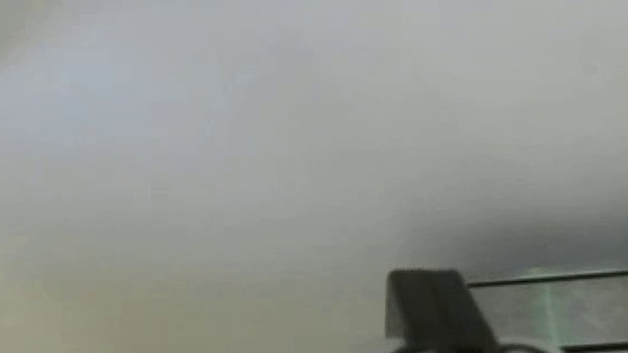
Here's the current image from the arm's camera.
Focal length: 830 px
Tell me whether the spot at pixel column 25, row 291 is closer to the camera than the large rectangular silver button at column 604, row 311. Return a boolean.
false

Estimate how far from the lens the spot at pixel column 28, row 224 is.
27.7 cm

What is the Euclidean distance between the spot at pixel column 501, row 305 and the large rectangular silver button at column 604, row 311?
2.8 cm

